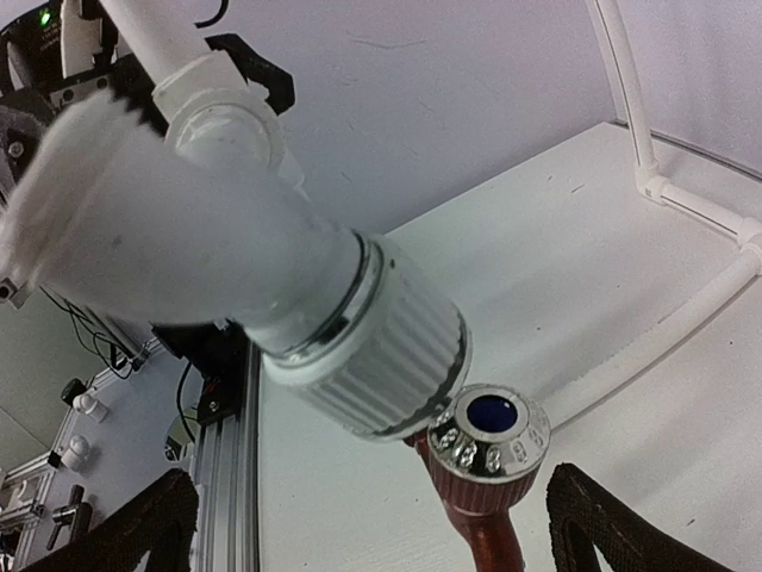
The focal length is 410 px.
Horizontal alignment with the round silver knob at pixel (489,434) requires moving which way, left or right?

right

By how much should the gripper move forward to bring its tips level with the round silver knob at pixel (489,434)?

around 2.0 centimetres

